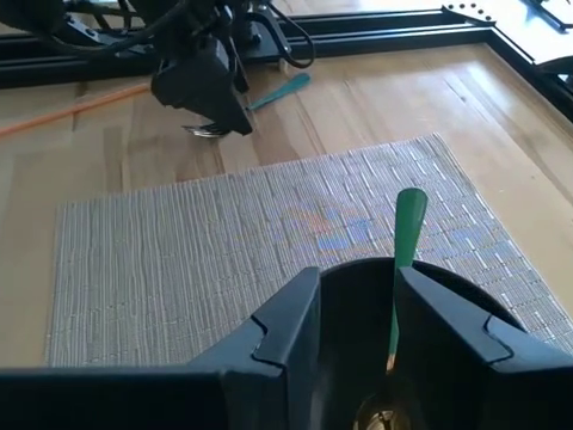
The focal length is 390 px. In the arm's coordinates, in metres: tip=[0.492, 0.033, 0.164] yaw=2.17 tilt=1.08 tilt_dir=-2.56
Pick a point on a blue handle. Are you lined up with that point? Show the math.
Blue handle: pixel (301, 79)
Going straight down, the gripper lands at: (334, 417)
Offset right in the picture ≈ -0.035 m
Offset up in the picture ≈ 0.368 m
Picture right, in the arm's axes = (cos(yaw), sin(yaw)) = (cos(2.17), sin(2.17)) = (-0.564, 0.826)
Picture up, in the arm's axes = (-sin(yaw), cos(yaw)) = (-0.826, -0.564)
Move = offset right × picture right + offset up × picture up = -0.035 × (-0.564, 0.826) + 0.368 × (-0.826, -0.564) = (-0.284, -0.236) m
Target = tip + move = (0.492, 0.033) + (-0.284, -0.236) = (0.208, -0.203) m
Length of the move = √((-0.284)² + (-0.236)²) = 0.369 m
Lined up (within 0.02 m)? 0.369 ≥ 0.02, so no
